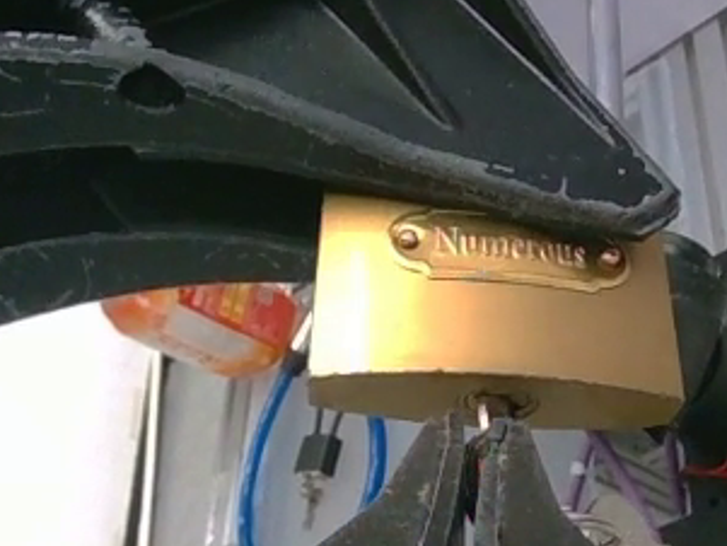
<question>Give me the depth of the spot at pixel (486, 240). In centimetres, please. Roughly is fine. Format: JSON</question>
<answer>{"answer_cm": 16}</answer>
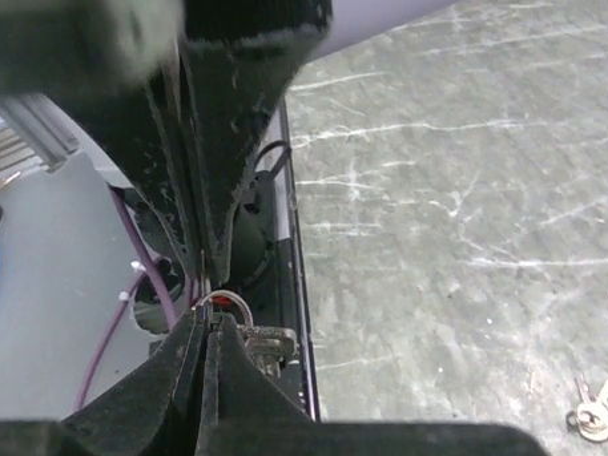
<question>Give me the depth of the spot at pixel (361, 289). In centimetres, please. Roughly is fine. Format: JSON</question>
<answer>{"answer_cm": 43}</answer>
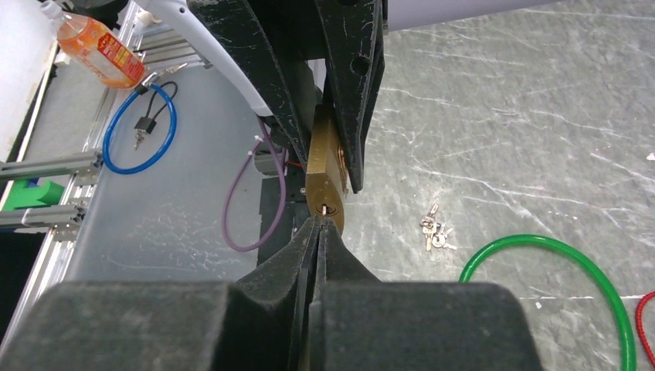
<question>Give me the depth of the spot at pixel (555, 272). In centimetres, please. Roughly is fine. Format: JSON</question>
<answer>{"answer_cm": 42}</answer>
